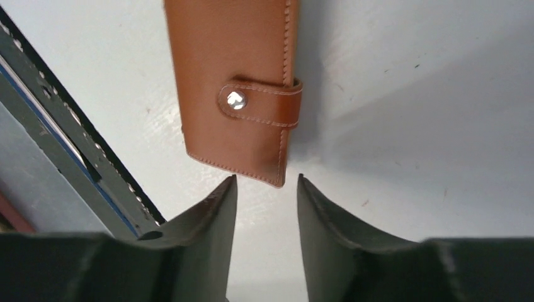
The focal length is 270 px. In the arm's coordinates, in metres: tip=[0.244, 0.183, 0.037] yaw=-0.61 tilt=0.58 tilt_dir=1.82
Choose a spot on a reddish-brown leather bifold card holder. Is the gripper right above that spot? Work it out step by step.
Reddish-brown leather bifold card holder: pixel (232, 36)
Going straight down, the gripper lands at: (271, 175)
Offset right in the image: about -0.019 m
Offset up in the image: about 0.073 m
Image right, in the arm's axes = (cos(yaw), sin(yaw)) = (cos(-0.61), sin(-0.61)) = (0.820, -0.573)
Image up, in the arm's axes = (-sin(yaw), cos(yaw)) = (0.573, 0.820)
Move = offset right * image right + offset up * image up = -0.019 * (0.820, -0.573) + 0.073 * (0.573, 0.820) = (0.026, 0.071) m
New position = tip + move = (0.244, 0.183) + (0.026, 0.071) = (0.270, 0.254) m
Length of the move = sqrt(0.026^2 + 0.071^2) = 0.076 m
Lined up (within 0.02 m)? 0.076 >= 0.02, so no
